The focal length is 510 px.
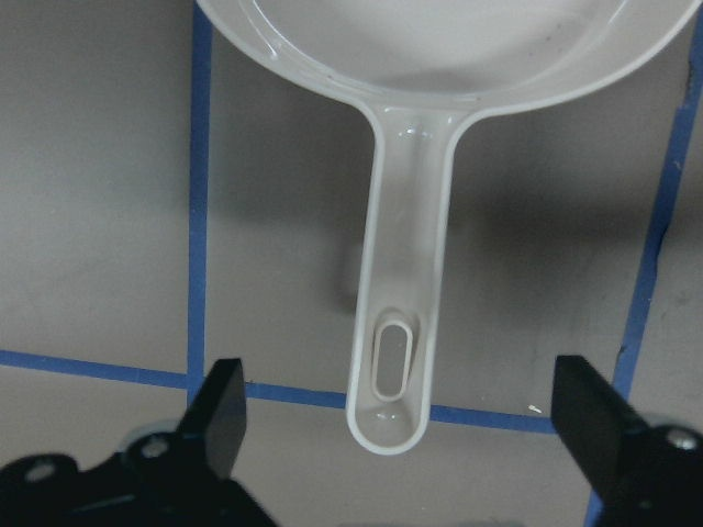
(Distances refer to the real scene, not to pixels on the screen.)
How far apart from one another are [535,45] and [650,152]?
0.261 feet

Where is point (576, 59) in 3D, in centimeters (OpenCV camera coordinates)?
(10.2, -9.4, 23.6)

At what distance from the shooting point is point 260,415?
28.2cm

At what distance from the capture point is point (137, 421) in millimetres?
287

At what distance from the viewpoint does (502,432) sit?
0.905ft

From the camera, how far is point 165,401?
0.285m

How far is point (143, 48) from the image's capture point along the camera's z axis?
261 mm

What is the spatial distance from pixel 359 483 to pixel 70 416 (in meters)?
0.169

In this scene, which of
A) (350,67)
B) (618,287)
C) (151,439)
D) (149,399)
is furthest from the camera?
(149,399)

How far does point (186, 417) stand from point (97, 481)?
2.2 cm

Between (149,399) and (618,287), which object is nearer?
(618,287)

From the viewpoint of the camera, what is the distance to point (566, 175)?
256mm

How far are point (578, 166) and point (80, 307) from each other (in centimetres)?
27.5

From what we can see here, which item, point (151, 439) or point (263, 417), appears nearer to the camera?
point (151, 439)

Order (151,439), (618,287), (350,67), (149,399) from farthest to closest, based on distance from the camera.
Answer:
1. (149,399)
2. (618,287)
3. (350,67)
4. (151,439)

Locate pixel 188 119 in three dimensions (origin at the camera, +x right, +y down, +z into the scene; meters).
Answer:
(-0.087, -0.075, 0.265)

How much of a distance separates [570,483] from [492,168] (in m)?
0.176

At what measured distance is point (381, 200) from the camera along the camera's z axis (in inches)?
9.28

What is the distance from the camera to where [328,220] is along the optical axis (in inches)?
10.52

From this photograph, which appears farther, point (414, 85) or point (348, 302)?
point (348, 302)

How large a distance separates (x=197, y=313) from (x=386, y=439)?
0.398 feet

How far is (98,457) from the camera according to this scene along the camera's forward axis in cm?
29.2

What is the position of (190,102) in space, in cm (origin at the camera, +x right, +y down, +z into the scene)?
(-8.6, -8.3, 26.4)
